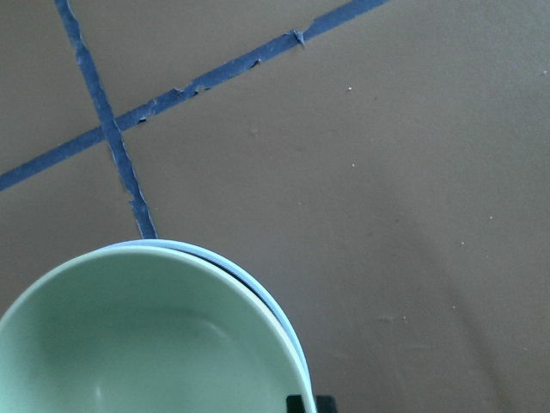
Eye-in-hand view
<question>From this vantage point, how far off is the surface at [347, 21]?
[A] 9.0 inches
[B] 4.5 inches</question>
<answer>A</answer>
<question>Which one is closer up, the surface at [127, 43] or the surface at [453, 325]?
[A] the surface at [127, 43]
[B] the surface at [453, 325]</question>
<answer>B</answer>
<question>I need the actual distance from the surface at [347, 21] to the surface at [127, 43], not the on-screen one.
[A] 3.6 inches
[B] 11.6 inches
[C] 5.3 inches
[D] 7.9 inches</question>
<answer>C</answer>
